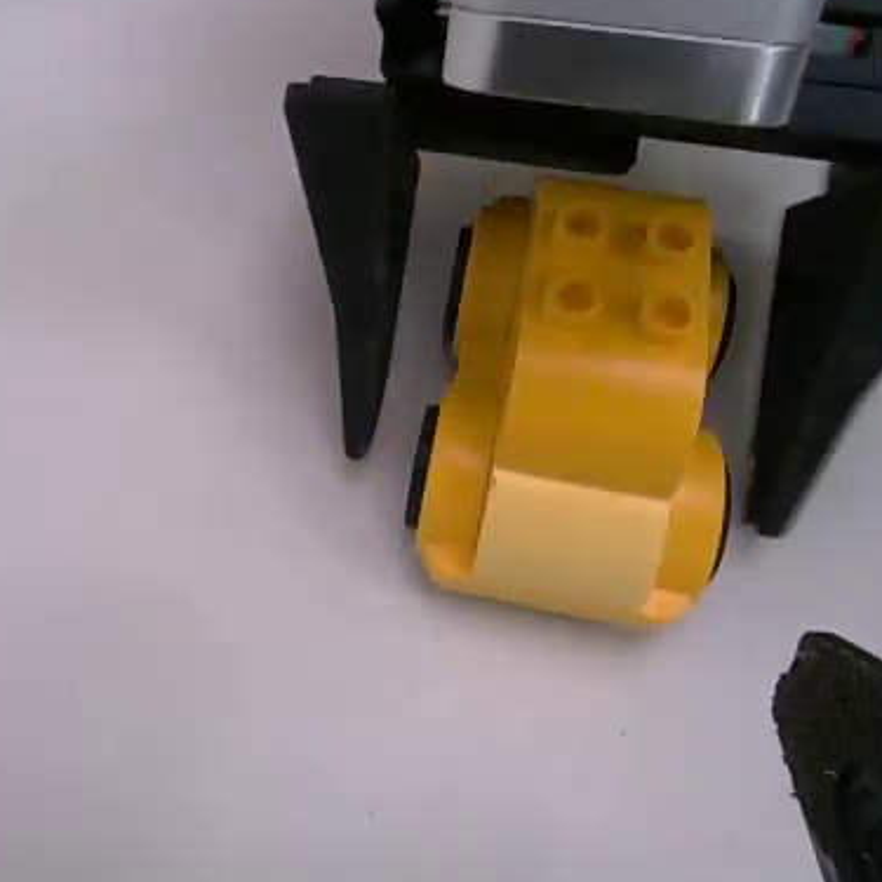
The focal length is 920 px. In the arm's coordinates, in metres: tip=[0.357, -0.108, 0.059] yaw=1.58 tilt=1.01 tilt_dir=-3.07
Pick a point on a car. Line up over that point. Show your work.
Car: pixel (582, 398)
Spot straight below the gripper: (382, 789)
Offset right in the image ≈ 0.039 m
Offset up in the image ≈ 0.058 m
Image right, in the arm's axes = (cos(yaw), sin(yaw)) = (cos(1.58), sin(1.58)) = (-0.009, 1.000)
Image up, in the arm's axes = (-sin(yaw), cos(yaw)) = (-1.000, -0.009)
Move = offset right · image right + offset up · image up = 0.039 · (-0.009, 1.000) + 0.058 · (-1.000, -0.009) = (-0.058, 0.038) m
Goal = tip + move = (0.357, -0.108) + (-0.058, 0.038) = (0.299, -0.070) m
Distance to move = √((-0.058)² + 0.038²) = 0.069 m
Lined up already (within 0.02 m)? 0.069 ≥ 0.02, so no
